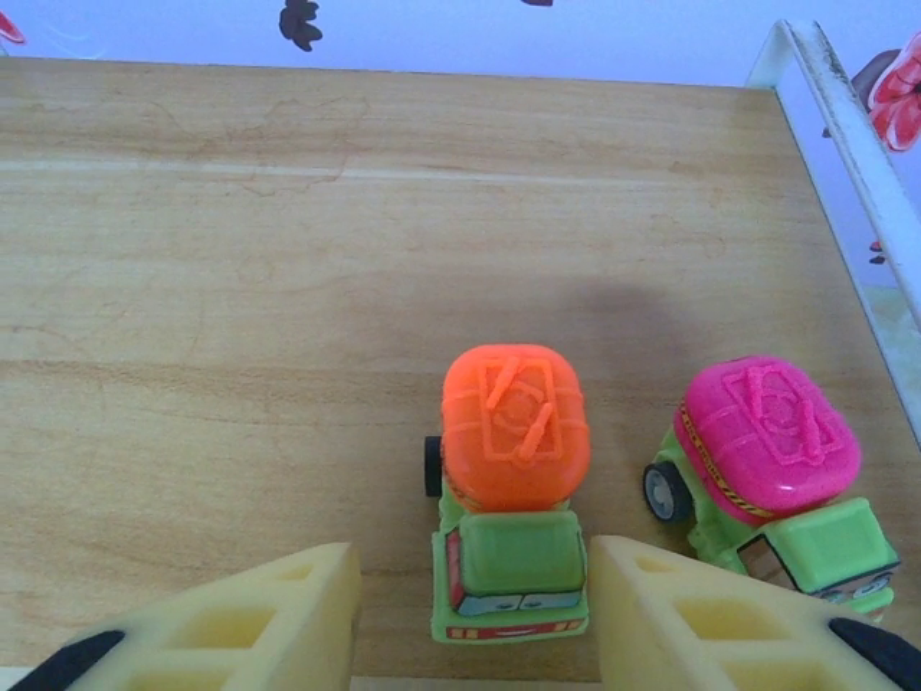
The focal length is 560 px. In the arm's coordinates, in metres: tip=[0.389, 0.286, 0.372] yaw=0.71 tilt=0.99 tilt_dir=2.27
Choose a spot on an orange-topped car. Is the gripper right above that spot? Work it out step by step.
Orange-topped car: pixel (511, 475)
Where the gripper would land: (475, 566)
Offset right in the picture ≈ 0.006 m
Offset up in the picture ≈ 0.012 m
Picture right, in the arm's axes = (cos(yaw), sin(yaw)) = (cos(0.71), sin(0.71)) = (0.758, 0.652)
Picture up, in the arm's axes = (-sin(yaw), cos(yaw)) = (-0.652, 0.758)
Move = offset right * picture right + offset up * picture up = 0.006 * (0.758, 0.652) + 0.012 * (-0.652, 0.758) = (-0.003, 0.013) m
Goal = tip + move = (0.389, 0.286) + (-0.003, 0.013) = (0.386, 0.299) m
Distance to move = sqrt((-0.003)^2 + 0.013^2) = 0.013 m
Lined up (within 0.02 m)? 0.013 < 0.02, so yes
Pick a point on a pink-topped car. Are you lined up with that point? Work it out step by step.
Pink-topped car: pixel (770, 468)
Where the gripper would land: (475, 566)
Offset right in the picture ≈ 0.051 m
Offset up in the picture ≈ 0.013 m
Picture right, in the arm's axes = (cos(yaw), sin(yaw)) = (cos(0.71), sin(0.71)) = (0.758, 0.652)
Picture up, in the arm's axes = (-sin(yaw), cos(yaw)) = (-0.652, 0.758)
Move = offset right * picture right + offset up * picture up = 0.051 * (0.758, 0.652) + 0.013 * (-0.652, 0.758) = (0.030, 0.043) m
Goal = tip + move = (0.389, 0.286) + (0.030, 0.043) = (0.419, 0.329) m
Distance to move = sqrt(0.030^2 + 0.043^2) = 0.052 m
Lined up (within 0.02 m)? 0.052 >= 0.02, so no
